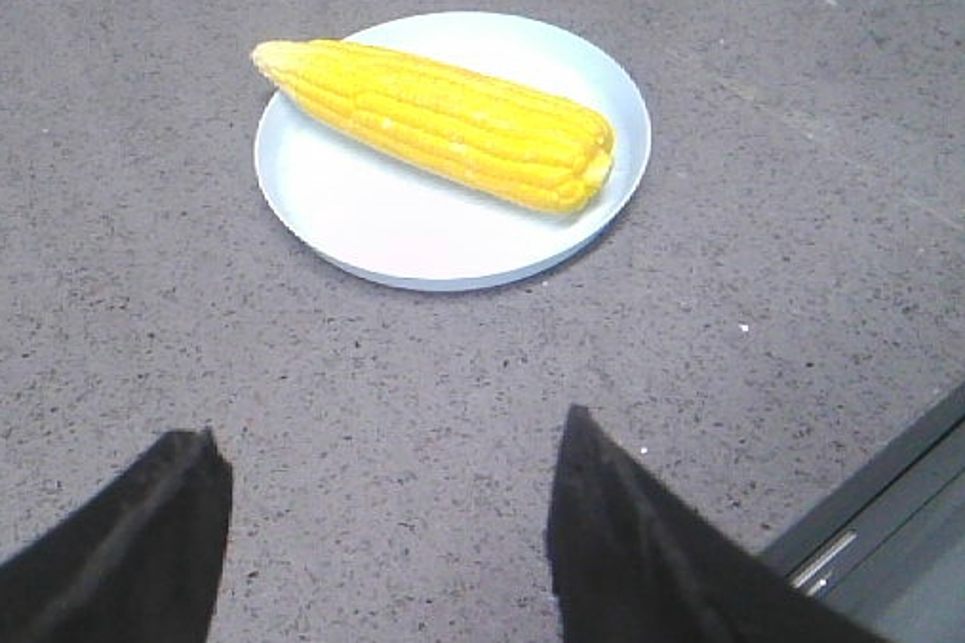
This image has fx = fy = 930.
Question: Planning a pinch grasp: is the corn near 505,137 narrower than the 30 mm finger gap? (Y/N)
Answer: N

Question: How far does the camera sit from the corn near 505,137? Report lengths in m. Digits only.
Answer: 0.39

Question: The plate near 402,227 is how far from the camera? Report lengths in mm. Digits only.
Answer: 420

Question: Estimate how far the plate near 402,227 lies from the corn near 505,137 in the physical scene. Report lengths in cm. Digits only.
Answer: 6

